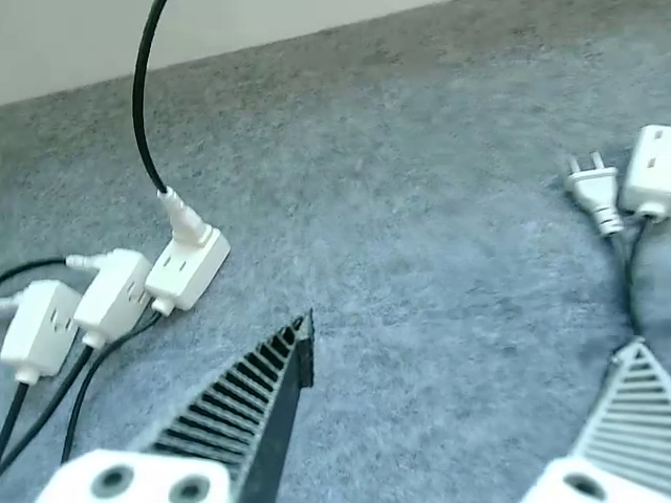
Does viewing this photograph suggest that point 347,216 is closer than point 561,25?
Yes

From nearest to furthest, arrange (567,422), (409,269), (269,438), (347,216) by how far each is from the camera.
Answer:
(269,438) → (567,422) → (409,269) → (347,216)

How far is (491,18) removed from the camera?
383 mm

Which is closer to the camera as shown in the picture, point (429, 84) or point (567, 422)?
point (567, 422)

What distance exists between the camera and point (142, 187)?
35.0cm

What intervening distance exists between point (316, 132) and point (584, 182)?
0.180 m

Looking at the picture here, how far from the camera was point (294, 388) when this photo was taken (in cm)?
11.7

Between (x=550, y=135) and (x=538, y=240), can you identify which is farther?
(x=550, y=135)

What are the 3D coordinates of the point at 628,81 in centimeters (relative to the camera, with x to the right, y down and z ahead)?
(19.2, -11.2, 30.9)

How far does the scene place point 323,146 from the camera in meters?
0.335

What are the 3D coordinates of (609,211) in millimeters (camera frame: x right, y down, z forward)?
(143, -21, 247)

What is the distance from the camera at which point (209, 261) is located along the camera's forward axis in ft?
0.903

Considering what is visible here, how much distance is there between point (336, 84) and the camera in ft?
1.228

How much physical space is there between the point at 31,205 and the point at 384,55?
11.79 inches

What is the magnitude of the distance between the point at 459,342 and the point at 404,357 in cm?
2.8

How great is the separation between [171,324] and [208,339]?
1.05 inches

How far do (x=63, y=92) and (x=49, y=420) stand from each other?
0.341 metres

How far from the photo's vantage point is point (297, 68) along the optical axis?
1.308 feet

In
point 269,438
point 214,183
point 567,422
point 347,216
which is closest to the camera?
point 269,438

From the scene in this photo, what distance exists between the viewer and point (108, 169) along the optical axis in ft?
1.219

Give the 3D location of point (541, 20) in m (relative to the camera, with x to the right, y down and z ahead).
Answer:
(0.160, -0.179, 0.367)

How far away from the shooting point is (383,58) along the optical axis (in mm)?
382

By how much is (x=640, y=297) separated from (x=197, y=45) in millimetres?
402
